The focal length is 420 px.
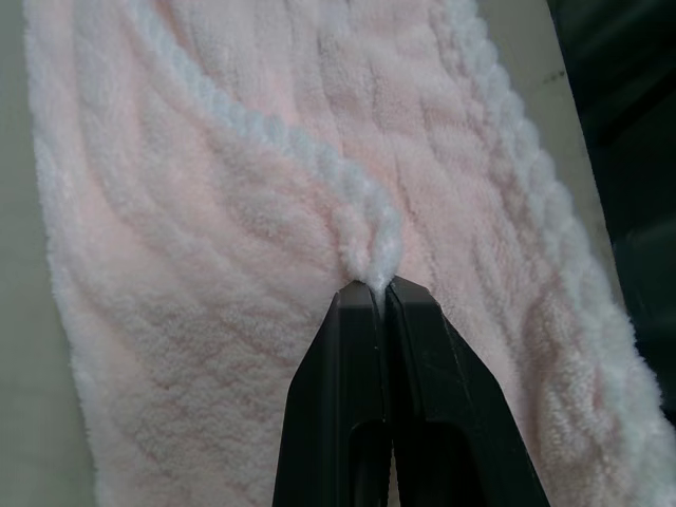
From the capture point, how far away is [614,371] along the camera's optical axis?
2.79 inches

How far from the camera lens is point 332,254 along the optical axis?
0.099 meters

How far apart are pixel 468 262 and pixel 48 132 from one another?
140mm

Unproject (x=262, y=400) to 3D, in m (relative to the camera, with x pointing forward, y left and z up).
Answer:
(0.097, 0.018, -0.034)

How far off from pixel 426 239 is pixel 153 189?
0.080 meters

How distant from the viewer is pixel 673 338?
0.087 meters

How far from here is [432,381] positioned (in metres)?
0.062

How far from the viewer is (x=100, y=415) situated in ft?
0.355

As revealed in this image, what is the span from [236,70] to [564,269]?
0.353 ft

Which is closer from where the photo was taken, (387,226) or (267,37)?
(387,226)

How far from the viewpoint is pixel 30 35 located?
16.1 centimetres

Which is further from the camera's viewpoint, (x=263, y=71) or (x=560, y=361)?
(x=263, y=71)

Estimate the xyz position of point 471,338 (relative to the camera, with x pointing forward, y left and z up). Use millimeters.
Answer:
(90, -29, -18)

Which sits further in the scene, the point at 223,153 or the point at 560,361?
the point at 223,153

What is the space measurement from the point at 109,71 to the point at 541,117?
13.6 centimetres

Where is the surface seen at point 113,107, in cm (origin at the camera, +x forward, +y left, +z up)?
(13.4, 7.3, 4.8)

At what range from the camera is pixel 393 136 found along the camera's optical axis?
11.1 cm

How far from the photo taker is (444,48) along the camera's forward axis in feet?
0.389

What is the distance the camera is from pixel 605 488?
6.6cm

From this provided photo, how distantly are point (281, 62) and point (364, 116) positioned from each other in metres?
0.036

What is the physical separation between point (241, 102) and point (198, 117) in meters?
0.014
